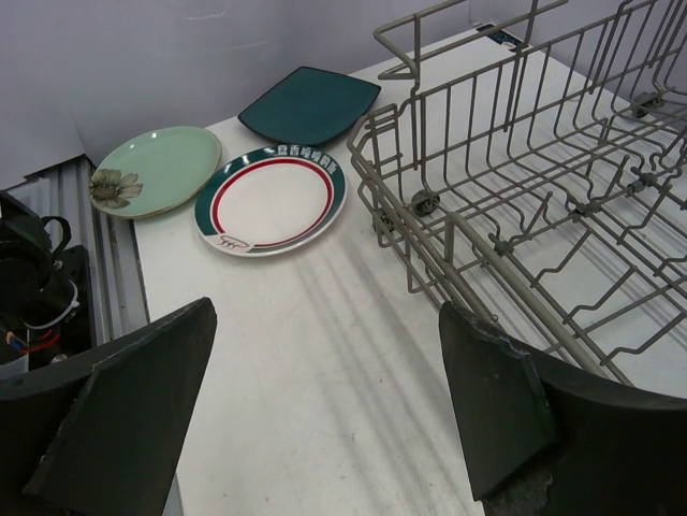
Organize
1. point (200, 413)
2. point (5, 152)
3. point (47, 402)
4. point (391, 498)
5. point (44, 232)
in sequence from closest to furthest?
point (47, 402) → point (391, 498) → point (200, 413) → point (44, 232) → point (5, 152)

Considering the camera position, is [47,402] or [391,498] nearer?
[47,402]

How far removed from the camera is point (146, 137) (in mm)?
663

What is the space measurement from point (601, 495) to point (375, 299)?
1.279 feet

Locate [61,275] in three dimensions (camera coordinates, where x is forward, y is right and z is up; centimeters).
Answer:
(47.5, -32.2, -1.3)

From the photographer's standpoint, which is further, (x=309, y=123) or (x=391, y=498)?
(x=309, y=123)

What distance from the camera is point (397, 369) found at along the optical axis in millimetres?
403

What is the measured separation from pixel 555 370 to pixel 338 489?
31.3cm

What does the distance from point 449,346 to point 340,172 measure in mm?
438

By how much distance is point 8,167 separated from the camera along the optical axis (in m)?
0.65

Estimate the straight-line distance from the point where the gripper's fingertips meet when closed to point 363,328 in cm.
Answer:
29.0

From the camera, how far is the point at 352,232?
0.51 metres

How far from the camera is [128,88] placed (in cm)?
63.9

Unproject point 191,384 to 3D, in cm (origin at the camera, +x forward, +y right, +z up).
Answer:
(12.7, -4.6, -3.6)

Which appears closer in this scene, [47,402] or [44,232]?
[47,402]

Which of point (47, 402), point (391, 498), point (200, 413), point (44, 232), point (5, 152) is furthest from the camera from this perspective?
point (5, 152)

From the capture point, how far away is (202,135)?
65.6cm

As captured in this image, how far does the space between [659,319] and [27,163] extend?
0.86m

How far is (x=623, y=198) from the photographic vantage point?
468mm

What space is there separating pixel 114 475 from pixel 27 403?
0.03 m

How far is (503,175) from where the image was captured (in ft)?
1.70

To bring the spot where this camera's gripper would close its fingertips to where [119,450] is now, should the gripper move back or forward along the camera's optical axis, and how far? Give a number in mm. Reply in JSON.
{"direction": "back", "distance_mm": 63}

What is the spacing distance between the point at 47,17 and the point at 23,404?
68.0cm

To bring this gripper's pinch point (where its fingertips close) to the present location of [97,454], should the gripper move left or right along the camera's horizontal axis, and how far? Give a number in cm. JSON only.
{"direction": "left", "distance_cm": 4.0}

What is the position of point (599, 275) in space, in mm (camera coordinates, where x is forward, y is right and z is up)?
(422, 258, -12)

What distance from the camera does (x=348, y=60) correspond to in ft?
2.50

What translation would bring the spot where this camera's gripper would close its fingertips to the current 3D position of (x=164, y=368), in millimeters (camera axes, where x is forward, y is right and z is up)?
(-42, -40, -10)
